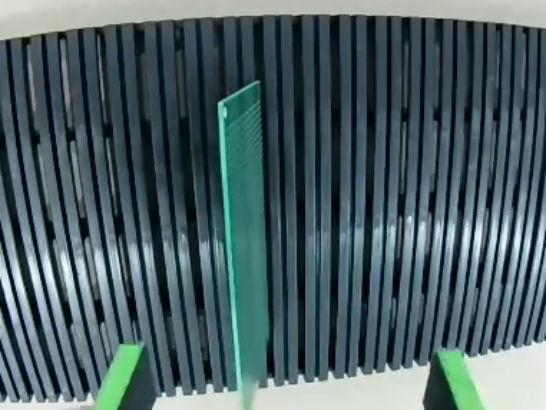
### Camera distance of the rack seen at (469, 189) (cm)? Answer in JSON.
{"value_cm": 23.4}

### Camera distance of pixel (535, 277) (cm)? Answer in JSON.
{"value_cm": 25.6}

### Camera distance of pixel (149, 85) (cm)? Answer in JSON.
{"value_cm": 20.0}

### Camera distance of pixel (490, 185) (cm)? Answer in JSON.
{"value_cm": 23.8}

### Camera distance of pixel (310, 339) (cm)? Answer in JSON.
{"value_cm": 24.8}

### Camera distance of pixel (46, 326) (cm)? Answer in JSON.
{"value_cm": 22.4}

